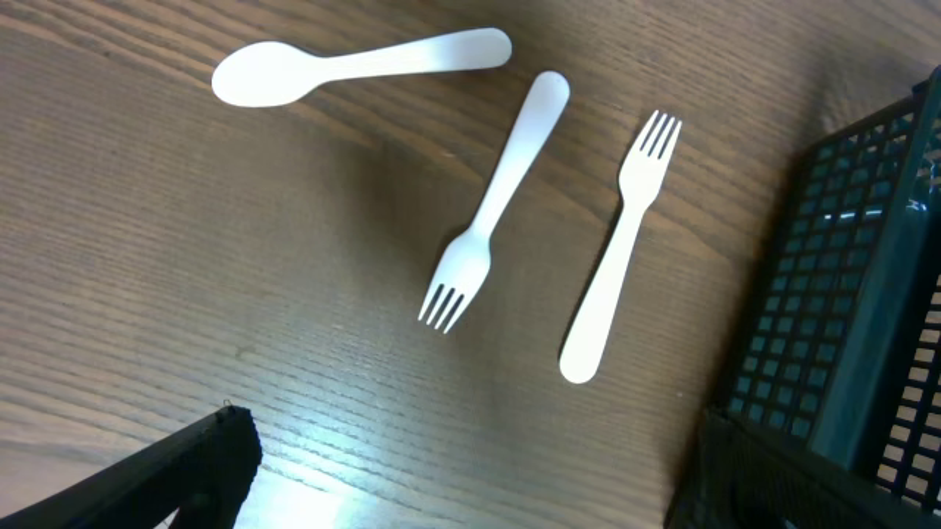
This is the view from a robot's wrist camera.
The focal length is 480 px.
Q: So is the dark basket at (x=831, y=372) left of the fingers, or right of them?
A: right
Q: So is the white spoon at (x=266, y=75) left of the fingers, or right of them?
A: left
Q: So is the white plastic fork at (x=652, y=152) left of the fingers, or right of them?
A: right
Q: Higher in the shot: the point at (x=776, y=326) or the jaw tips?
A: the point at (x=776, y=326)
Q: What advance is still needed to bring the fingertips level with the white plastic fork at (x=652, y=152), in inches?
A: approximately 8.5 inches
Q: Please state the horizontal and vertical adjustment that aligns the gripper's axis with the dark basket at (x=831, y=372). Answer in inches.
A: 6.3 inches right, then 2.5 inches down
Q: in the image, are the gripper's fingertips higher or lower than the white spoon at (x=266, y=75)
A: lower
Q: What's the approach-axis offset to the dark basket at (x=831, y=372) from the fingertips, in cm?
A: approximately 9.7 centimeters
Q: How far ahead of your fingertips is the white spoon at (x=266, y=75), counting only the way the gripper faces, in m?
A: approximately 0.195 meters
